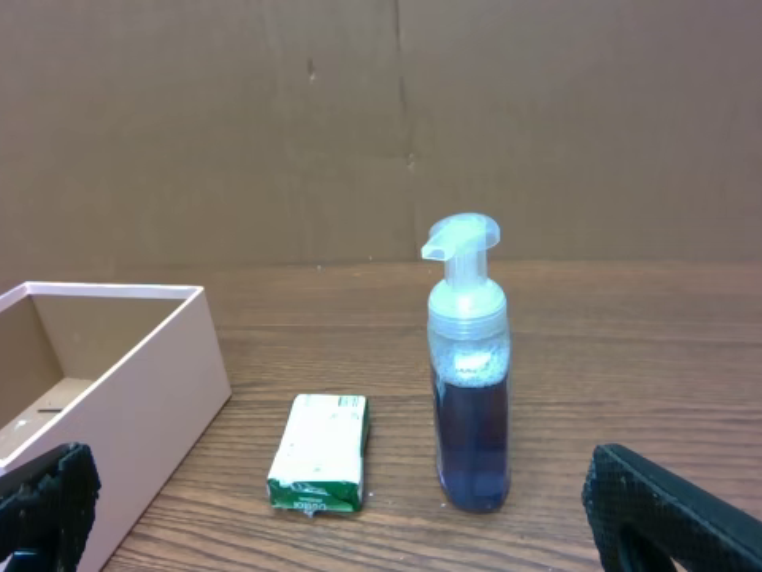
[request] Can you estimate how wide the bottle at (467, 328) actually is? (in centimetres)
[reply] 3.9
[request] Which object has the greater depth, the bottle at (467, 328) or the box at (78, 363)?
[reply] box
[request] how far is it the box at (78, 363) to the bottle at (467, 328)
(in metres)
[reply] 0.385
